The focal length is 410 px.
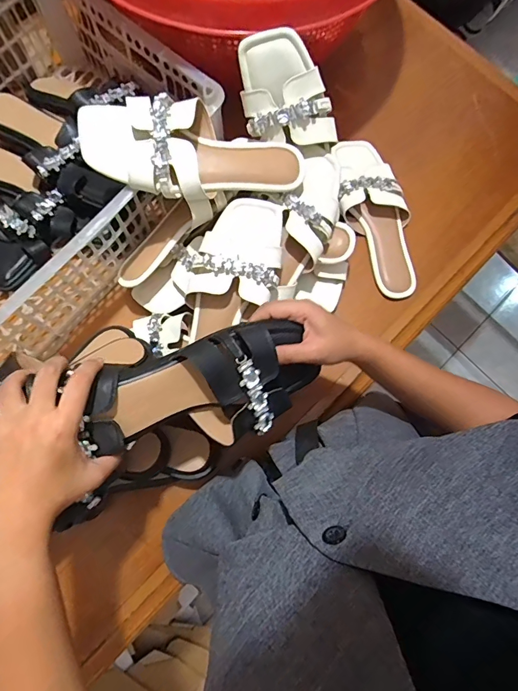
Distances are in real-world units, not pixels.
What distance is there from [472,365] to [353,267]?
3.211ft

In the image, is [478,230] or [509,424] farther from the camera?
[478,230]

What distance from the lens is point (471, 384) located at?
1.365 feet

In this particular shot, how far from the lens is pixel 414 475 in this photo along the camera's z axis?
0.250 meters

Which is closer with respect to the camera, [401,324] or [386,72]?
[401,324]

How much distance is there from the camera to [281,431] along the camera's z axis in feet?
1.786

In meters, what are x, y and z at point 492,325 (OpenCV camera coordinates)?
(0.780, -0.068, 1.353)

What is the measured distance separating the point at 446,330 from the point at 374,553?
1.289m

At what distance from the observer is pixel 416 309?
570 mm

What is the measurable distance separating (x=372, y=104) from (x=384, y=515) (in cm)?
65.0

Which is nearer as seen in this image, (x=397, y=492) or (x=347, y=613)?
(x=347, y=613)

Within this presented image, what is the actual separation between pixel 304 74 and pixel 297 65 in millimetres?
13

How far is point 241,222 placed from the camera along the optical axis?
0.469 m

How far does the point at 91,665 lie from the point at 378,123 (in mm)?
833

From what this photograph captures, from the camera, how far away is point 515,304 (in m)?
1.408

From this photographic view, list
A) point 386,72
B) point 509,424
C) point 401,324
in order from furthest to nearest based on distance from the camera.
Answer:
1. point 386,72
2. point 401,324
3. point 509,424

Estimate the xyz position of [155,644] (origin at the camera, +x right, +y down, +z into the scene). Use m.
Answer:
(-0.260, 0.750, 1.017)

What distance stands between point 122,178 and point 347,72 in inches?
17.70

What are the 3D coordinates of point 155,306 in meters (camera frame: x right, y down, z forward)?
(-0.136, -0.052, 0.533)

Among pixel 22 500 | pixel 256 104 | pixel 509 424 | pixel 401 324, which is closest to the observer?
pixel 509 424

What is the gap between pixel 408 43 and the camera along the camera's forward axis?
0.665 metres

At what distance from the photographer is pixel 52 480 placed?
0.951ft

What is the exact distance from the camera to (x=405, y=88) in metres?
0.651
